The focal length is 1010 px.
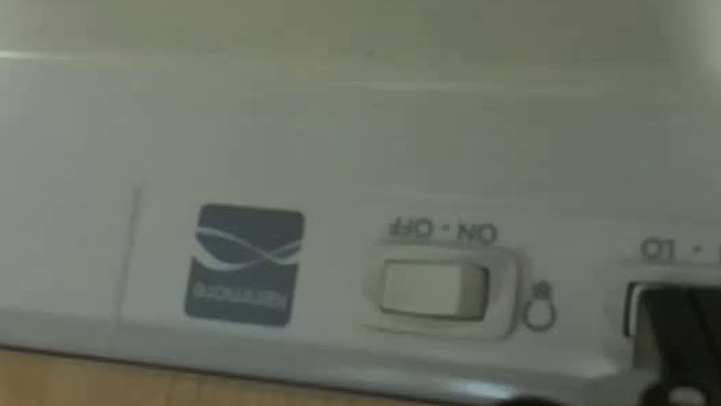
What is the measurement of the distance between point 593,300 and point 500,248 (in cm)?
2.0

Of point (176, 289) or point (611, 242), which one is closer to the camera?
point (611, 242)

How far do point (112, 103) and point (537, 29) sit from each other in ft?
0.307

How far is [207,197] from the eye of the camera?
20.9 cm

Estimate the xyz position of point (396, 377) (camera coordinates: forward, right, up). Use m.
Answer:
(0.187, 0.007, -0.032)

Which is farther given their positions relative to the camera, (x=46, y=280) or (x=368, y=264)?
(x=46, y=280)

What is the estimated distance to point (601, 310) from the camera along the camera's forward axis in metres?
0.176

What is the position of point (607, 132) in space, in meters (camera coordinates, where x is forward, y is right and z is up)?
(0.182, 0.045, 0.013)

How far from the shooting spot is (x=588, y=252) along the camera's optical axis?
0.179m

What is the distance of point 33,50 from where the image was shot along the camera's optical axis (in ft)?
0.747

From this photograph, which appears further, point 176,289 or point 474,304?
point 176,289

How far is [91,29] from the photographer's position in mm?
216

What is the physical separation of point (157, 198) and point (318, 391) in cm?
5.5

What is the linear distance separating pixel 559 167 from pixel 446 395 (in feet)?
0.154

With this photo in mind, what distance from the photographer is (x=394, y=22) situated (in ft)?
0.612

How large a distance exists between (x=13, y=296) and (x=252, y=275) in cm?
5.4

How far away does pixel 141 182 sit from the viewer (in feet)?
0.706

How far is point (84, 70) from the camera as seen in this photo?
0.737 ft

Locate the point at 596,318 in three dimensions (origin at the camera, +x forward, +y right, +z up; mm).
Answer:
(176, 42, -21)

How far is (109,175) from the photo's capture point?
0.218 metres

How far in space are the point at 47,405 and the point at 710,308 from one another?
0.412ft
